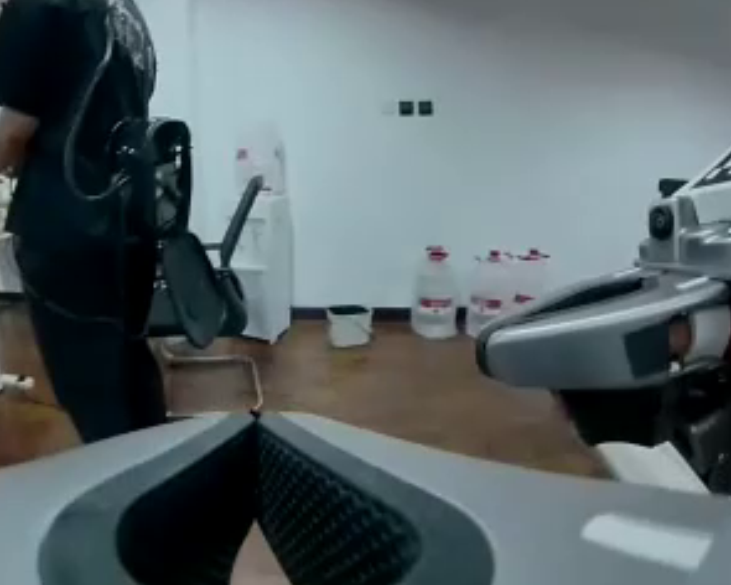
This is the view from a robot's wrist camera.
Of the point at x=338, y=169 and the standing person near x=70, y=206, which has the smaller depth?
The standing person near x=70, y=206
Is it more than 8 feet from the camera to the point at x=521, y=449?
Nope
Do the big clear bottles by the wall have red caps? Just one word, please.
Yes
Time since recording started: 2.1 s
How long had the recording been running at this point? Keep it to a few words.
2.1 seconds
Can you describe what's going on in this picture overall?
This is an indoor room with pale walls and a brown floor, seen from a camera mounted on a gripper. Someone in dark clothes stands on the left near a chair, with a white water dispenser behind. Large clear bottles and a small bin sit along the back wall, and a grey mechanical gripper reaches in from the right.
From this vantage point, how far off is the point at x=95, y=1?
1.4 feet
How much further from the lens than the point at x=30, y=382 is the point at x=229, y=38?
1.5 feet
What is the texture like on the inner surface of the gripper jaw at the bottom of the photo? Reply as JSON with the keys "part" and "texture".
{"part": "inner surface of gripper jaw", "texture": "black, with a raised grid-like pattern"}
